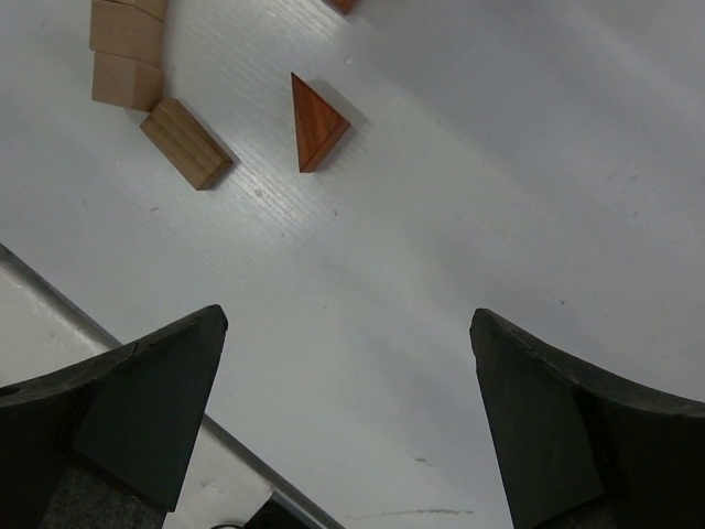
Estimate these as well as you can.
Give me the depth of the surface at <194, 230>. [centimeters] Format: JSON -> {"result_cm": 31.9}
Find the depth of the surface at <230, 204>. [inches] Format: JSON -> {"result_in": 12.2}
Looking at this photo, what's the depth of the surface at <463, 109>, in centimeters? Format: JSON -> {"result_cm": 27.4}
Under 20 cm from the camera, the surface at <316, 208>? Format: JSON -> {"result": false}
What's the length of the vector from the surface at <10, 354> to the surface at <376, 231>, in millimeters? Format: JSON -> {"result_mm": 328}
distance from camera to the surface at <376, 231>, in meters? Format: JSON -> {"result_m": 0.298}
